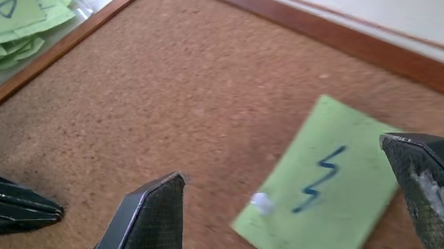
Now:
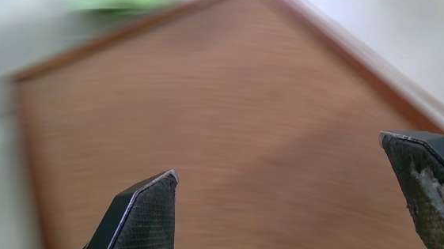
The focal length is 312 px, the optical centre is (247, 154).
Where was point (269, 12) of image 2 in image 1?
out of view
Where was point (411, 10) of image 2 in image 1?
out of view
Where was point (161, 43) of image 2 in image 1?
[59, 79]
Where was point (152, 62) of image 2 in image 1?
[51, 108]
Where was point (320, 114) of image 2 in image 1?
[292, 108]
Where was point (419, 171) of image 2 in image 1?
on the gripper
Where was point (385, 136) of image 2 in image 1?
on the gripper
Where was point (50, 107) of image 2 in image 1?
out of view
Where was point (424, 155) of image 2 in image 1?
on the gripper
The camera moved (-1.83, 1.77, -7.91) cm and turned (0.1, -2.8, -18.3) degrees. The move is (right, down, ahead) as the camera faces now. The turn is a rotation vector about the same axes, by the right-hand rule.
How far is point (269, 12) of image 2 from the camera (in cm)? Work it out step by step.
Same point in image 1: out of view, so can't triangulate
Depth ≈ 33.8 cm
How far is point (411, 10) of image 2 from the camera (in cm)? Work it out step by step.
Same point in image 1: out of view, so can't triangulate
Depth ≈ 34.1 cm
